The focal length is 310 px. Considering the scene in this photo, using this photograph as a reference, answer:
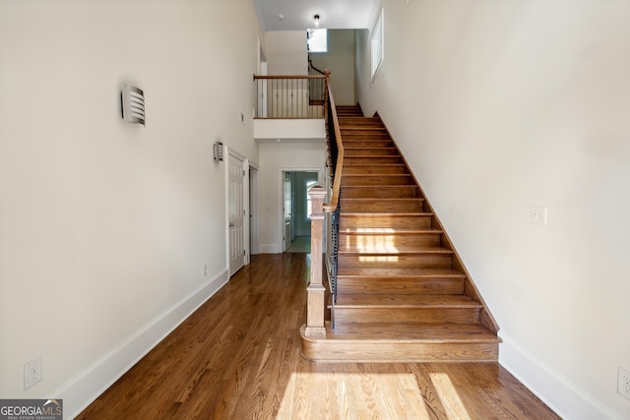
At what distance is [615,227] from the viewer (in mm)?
1436

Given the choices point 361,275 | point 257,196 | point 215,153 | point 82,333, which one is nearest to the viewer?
point 82,333

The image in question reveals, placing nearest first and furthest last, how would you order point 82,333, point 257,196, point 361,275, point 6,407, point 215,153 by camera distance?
point 6,407
point 82,333
point 361,275
point 215,153
point 257,196

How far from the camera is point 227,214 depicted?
4.40 m

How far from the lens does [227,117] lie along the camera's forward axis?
437cm

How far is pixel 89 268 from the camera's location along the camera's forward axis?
178 centimetres

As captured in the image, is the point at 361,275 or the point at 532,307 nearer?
the point at 532,307

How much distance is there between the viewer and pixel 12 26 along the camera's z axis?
1333mm

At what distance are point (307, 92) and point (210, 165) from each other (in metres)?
4.29

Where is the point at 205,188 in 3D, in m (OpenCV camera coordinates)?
(-1.28, -0.25, 3.60)

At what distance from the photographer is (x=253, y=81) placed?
595cm

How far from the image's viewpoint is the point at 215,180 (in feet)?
12.8

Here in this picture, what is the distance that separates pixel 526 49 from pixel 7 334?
3.17 m

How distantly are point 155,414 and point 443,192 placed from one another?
3040 millimetres

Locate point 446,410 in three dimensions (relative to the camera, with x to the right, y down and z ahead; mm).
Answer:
(738, 1128, 1732)

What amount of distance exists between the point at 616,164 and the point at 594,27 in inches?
27.9

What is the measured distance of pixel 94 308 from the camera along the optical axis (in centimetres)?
182

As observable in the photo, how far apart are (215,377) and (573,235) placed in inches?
90.3

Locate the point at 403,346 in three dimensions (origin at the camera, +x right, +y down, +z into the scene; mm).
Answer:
(648, 1007, 2270)

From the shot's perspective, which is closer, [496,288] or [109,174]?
[109,174]

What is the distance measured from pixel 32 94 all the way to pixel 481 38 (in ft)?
9.74

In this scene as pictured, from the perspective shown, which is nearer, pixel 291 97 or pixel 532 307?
pixel 532 307

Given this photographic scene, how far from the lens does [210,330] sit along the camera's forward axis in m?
2.75
